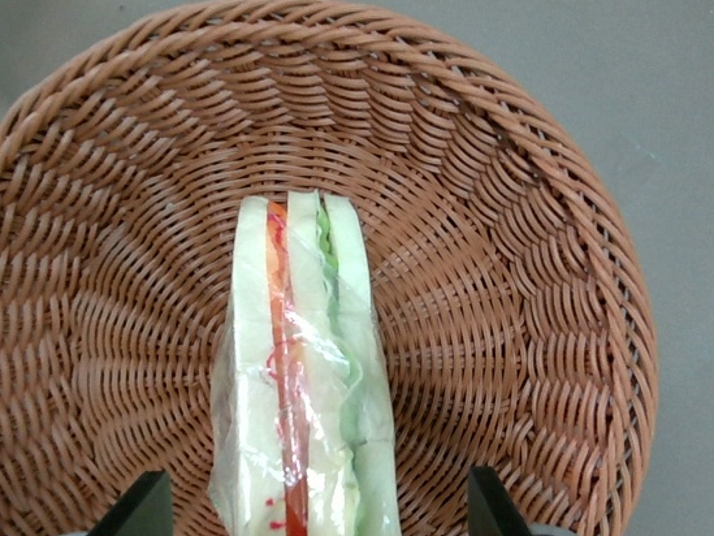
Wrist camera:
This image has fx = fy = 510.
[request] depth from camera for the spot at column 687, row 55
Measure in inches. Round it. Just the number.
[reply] 9
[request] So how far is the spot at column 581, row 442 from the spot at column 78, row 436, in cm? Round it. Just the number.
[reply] 23
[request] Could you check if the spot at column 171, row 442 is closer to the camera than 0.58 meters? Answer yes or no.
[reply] Yes.
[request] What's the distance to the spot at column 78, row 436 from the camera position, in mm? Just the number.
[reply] 245
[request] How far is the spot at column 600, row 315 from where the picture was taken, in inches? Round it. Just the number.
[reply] 7
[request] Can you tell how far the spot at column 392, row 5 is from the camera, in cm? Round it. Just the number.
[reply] 25
